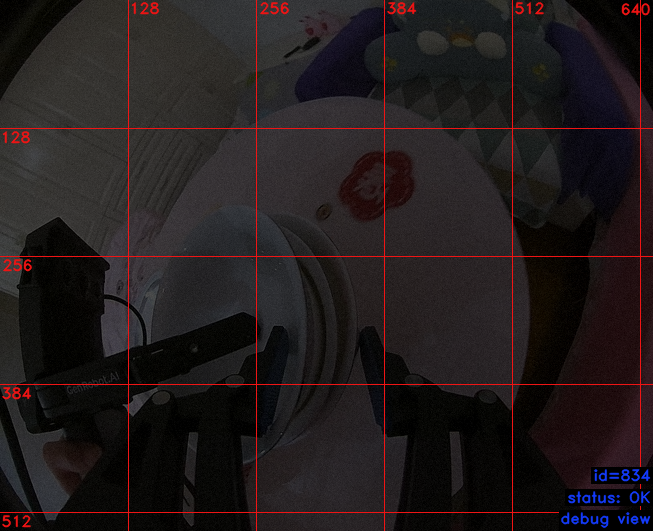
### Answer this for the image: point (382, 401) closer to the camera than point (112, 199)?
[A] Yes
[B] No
[A] Yes

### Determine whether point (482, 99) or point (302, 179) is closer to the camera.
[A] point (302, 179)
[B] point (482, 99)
[A] point (302, 179)

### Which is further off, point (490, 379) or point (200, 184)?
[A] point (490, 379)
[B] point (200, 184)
[B] point (200, 184)

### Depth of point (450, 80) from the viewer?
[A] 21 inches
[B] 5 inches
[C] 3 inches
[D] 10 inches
[A] 21 inches

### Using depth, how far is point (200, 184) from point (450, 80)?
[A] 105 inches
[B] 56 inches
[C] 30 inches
[C] 30 inches

